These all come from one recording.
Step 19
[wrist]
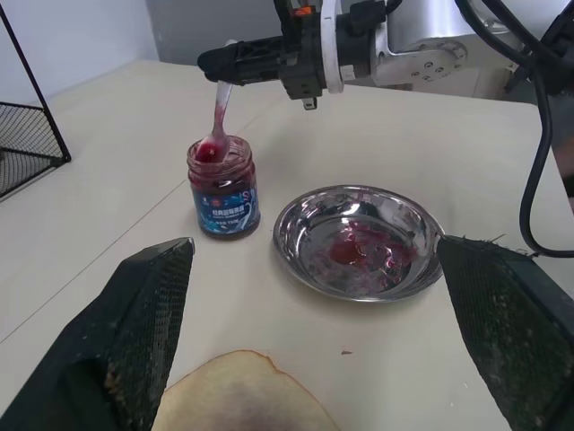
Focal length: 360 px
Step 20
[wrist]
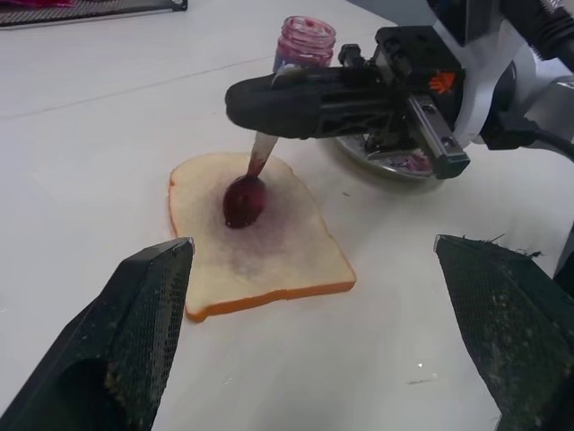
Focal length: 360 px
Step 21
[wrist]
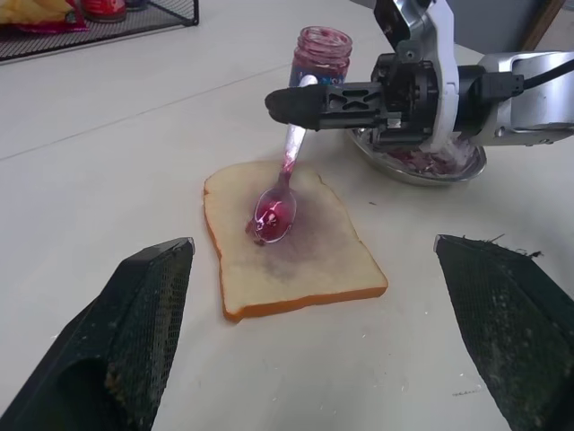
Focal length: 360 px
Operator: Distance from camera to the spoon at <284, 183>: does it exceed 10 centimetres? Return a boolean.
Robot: true
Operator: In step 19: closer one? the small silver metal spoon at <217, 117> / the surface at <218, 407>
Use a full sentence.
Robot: In the depth comparison of the small silver metal spoon at <217, 117> and the surface at <218, 407>, the closer one is the surface at <218, 407>.
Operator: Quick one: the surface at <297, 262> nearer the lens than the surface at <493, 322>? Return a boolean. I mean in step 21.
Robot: false
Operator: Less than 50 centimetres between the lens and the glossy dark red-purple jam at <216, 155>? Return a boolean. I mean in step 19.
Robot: true
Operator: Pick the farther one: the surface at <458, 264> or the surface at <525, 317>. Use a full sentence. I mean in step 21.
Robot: From the camera's viewpoint, the farther of the surface at <458, 264> and the surface at <525, 317> is the surface at <458, 264>.
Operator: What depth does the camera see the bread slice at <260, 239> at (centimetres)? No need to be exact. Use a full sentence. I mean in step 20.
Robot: The camera is separated from the bread slice at <260, 239> by 23 centimetres.
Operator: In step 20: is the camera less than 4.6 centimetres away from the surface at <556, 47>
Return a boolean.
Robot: false
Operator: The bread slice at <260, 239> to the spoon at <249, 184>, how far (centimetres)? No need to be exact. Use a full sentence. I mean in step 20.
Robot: The distance separating the bread slice at <260, 239> and the spoon at <249, 184> is roughly 4 centimetres.
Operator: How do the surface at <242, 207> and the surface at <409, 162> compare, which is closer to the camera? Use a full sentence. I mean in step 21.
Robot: For the surface at <242, 207> versus the surface at <409, 162>, closer to the camera is the surface at <242, 207>.
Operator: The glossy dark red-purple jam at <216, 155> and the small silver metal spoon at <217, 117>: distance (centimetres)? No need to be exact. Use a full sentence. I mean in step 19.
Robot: The vector from the glossy dark red-purple jam at <216, 155> to the small silver metal spoon at <217, 117> has a length of 3 centimetres.
